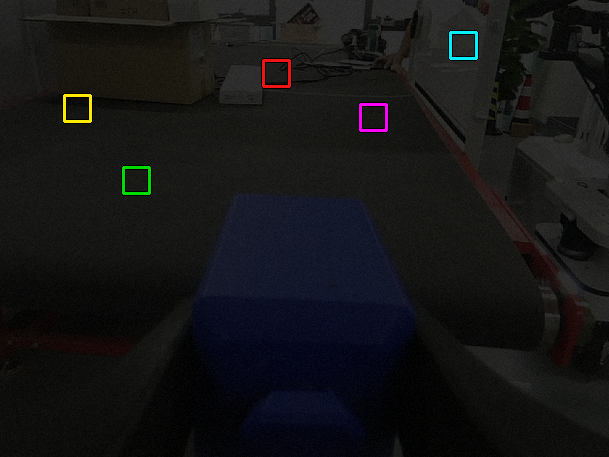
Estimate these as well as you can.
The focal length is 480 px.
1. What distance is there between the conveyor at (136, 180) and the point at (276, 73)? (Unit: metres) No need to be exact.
1.5
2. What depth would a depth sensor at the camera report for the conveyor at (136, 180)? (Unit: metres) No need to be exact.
0.9
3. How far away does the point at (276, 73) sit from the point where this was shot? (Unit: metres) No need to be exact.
2.3
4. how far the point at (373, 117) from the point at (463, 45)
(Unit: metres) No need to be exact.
0.3
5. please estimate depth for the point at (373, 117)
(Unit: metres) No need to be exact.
1.5
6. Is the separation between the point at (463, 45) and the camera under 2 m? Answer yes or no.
yes
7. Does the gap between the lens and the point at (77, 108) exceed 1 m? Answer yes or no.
yes
